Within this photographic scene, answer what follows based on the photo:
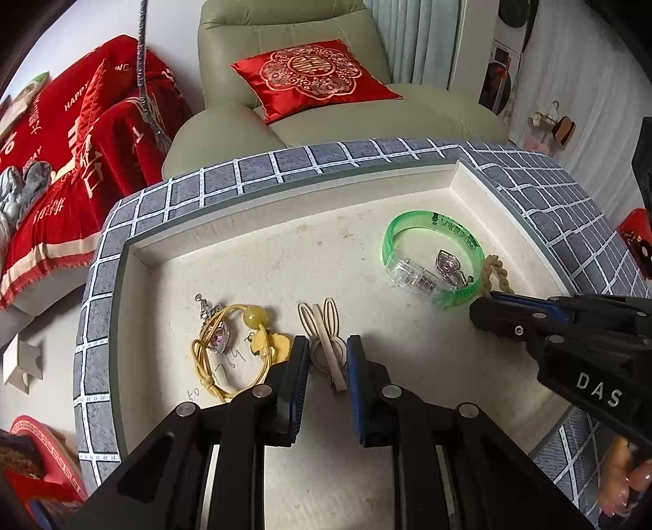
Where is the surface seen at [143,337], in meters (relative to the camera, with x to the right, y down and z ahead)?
(-0.121, 0.038, 0.128)

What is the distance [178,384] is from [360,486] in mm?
114

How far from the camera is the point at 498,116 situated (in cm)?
135.5

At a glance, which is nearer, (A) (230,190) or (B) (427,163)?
(B) (427,163)

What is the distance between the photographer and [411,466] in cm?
4.7

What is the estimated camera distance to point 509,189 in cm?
22.8

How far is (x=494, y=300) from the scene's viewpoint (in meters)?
0.12

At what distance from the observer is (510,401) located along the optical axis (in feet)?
0.36

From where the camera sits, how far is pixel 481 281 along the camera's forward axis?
0.468ft

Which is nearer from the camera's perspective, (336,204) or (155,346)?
(155,346)

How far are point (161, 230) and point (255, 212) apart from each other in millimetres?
71

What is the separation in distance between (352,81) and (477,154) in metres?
0.53

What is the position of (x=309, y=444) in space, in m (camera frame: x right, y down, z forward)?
(-0.009, 0.082, 0.105)

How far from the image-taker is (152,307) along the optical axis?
0.471ft

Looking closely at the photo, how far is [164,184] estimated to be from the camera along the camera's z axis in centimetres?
22.3

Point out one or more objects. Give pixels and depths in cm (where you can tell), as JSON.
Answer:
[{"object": "rabbit clip", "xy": [324, 346], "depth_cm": 13.0}, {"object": "white tray", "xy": [285, 229], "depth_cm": 18.1}, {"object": "yellow cord", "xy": [227, 351]}]

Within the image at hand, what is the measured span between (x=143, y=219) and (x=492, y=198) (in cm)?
32.6

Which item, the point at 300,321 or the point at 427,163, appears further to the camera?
the point at 427,163
